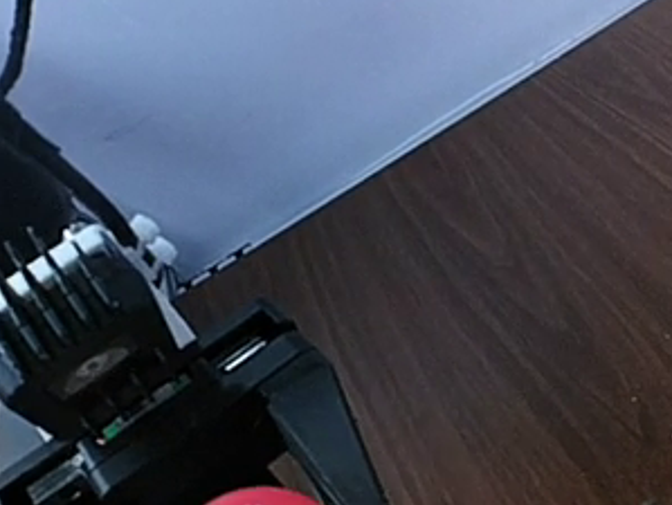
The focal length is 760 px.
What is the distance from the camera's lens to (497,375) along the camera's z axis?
0.513 meters

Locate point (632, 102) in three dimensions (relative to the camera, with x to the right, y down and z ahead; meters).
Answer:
(0.253, -0.124, 0.607)

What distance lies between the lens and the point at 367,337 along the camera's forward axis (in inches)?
23.04

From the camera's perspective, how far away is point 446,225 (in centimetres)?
61.8

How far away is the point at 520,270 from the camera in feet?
1.825

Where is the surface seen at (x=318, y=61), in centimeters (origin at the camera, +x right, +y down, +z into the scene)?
(-1.6, -16.9, 66.3)

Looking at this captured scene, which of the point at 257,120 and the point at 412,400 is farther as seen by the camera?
the point at 257,120

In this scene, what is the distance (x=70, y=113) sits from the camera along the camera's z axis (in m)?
0.610

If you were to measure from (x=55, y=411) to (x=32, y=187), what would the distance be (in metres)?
0.098

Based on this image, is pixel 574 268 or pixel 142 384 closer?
pixel 142 384

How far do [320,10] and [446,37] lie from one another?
132 mm

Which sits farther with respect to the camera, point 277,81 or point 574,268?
point 277,81

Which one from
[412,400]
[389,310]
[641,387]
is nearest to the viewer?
[641,387]

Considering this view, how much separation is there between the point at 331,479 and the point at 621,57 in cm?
58.5

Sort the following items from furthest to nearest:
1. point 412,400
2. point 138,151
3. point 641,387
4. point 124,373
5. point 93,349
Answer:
point 138,151 > point 412,400 > point 641,387 > point 124,373 > point 93,349

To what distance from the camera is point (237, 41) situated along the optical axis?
0.626 m

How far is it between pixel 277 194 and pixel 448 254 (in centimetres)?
20.3

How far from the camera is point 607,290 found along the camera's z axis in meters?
0.513

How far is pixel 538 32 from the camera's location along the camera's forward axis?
0.727 meters

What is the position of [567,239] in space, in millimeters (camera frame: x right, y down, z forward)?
(173, -8, 555)

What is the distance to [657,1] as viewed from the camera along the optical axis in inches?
26.45

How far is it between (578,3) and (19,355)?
723 millimetres

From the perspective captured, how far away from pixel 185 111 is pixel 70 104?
10.1 cm
